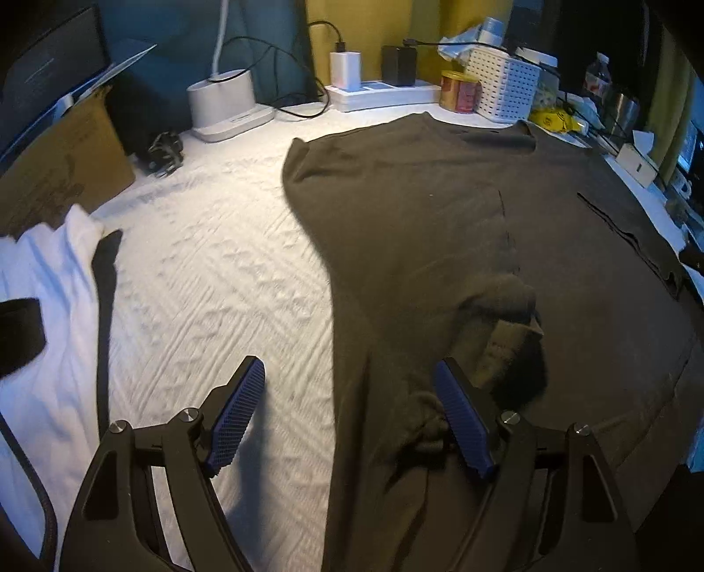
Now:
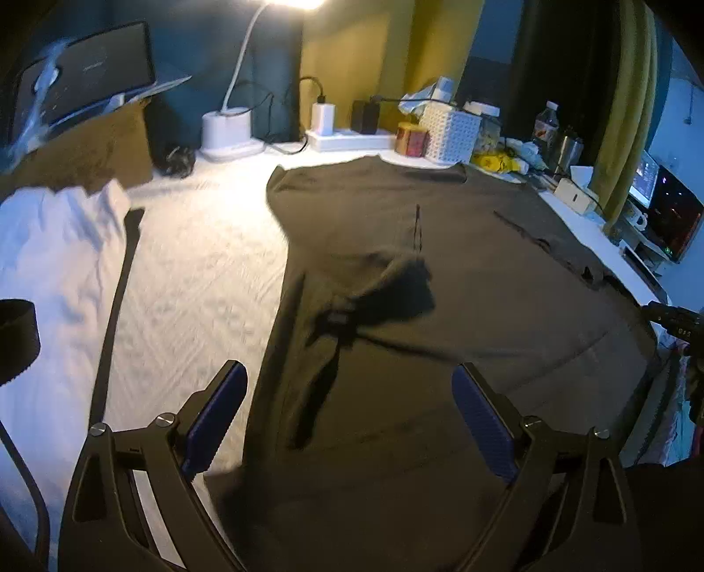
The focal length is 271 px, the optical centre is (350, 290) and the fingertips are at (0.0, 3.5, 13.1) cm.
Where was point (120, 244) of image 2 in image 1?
[89, 303]
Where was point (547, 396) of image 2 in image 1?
[636, 460]
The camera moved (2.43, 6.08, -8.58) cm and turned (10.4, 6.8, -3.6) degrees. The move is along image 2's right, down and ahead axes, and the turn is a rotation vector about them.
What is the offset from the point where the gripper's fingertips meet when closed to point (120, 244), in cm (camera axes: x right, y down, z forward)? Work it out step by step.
Same point in image 1: (89, 303)
Lens distortion: too large to triangulate
Depth by eye ≈ 18.0 cm
Right of the camera ≈ -21.4 cm
Down from the camera ≈ -4.3 cm
Offset = (right, down, depth) − fingertips = (-21.4, -4.3, 18.0) − (0.0, 3.5, 13.1) = (-21.4, -7.8, 4.9) cm
If I closed now, would that point be between the fingertips? no
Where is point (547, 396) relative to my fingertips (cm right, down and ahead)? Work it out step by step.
Same point in image 1: (636, 460)
Lens distortion: too large to triangulate
Depth by eye ≈ 14.6 cm
Right of the camera ≈ 14.3 cm
Down from the camera ≈ 7.7 cm
Offset = (right, down, depth) − fingertips = (14.3, 7.7, 14.6) − (0.0, 3.5, 13.1) = (14.3, 4.2, 1.5) cm
If I closed now, would that point be between the fingertips? no
